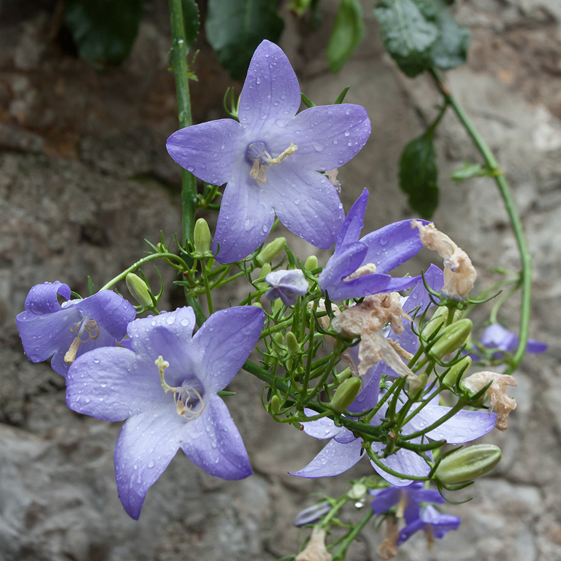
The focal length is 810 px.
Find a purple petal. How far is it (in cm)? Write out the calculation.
Location: (144, 454)
Edge pixels: (124, 509), (171, 407)
Apparent size = √((171 − 124)² + (509 − 407)²) = 112 px
Physical size ≈ 2.1 cm
Depth = focal length × physical size / apparent size = 810 × 2.1 / 112 = 15.2 cm
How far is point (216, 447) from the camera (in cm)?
14.7
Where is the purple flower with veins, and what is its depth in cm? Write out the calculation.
Location: (273, 158)
Edge pixels: (245, 255), (285, 55)
Apparent size = √((285 − 245)² + (255 − 55)²) = 204 px
Physical size ≈ 4.4 cm
Depth = focal length × physical size / apparent size = 810 × 4.4 / 204 = 17.5 cm
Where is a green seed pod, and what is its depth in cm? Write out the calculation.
Location: (468, 464)
Edge pixels: (436, 476), (500, 451)
Apparent size = √((500 − 436)² + (476 − 451)²) = 69 px
Physical size ≈ 1.4 cm
Depth = focal length × physical size / apparent size = 810 × 1.4 / 69 = 16.4 cm
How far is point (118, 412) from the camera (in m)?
0.159
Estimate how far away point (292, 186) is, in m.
0.181
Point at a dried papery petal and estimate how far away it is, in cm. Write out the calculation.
Location: (452, 260)
Edge pixels: (417, 220), (469, 292)
Apparent size = √((469 − 417)² + (292 − 220)²) = 89 px
Physical size ≈ 1.7 cm
Depth = focal length × physical size / apparent size = 810 × 1.7 / 89 = 15.5 cm
